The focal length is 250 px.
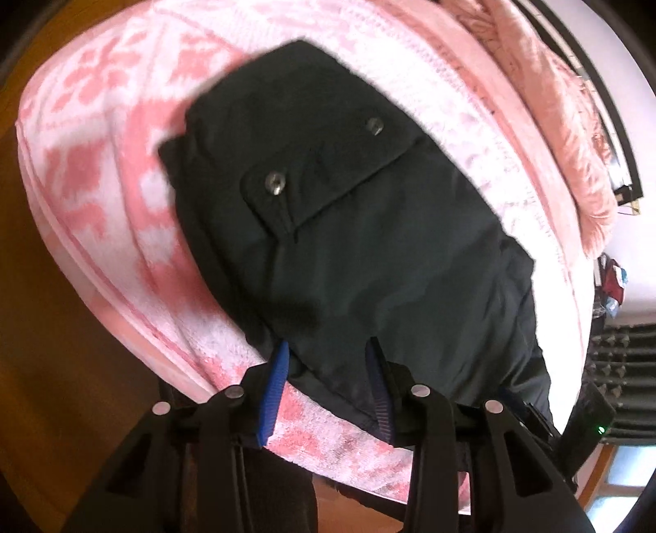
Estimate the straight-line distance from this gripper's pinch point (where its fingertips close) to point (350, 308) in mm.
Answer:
29

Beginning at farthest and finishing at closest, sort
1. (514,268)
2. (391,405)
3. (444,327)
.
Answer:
(514,268) > (444,327) > (391,405)

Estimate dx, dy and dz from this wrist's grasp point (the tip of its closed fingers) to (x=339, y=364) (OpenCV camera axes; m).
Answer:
(0.008, 0.018, 0.018)

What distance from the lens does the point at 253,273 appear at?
0.437 ft

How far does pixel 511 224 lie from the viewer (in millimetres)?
267

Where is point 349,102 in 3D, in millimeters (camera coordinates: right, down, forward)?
(16, -125, 147)

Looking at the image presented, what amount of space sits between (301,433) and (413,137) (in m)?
0.237

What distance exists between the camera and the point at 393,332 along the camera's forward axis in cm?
15.8

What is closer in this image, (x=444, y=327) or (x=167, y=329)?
(x=167, y=329)

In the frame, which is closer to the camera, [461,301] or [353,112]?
[353,112]

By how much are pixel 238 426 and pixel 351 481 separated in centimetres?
18.8

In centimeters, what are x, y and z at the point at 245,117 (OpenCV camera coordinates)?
(-5.2, -10.2, 13.0)

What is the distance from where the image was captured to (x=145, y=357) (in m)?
0.131

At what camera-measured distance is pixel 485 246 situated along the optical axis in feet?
0.645

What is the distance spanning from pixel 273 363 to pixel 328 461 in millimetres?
138

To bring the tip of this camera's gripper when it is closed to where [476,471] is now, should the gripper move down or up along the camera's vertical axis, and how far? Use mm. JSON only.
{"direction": "down", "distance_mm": 21}

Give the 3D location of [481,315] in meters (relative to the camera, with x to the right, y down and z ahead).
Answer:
(0.137, 0.033, 0.194)

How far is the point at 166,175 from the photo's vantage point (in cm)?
13.8

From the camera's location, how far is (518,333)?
0.225 m

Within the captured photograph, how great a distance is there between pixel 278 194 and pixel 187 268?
0.073 m

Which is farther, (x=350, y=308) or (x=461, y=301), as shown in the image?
(x=461, y=301)

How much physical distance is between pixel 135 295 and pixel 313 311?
11.7 centimetres

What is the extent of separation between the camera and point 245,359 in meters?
0.150

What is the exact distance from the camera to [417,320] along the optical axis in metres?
0.166

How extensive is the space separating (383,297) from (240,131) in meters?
0.137

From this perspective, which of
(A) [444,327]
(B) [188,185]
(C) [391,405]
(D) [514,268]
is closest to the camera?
(C) [391,405]

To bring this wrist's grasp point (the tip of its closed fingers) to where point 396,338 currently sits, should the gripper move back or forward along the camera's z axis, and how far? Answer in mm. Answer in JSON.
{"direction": "forward", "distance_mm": 28}
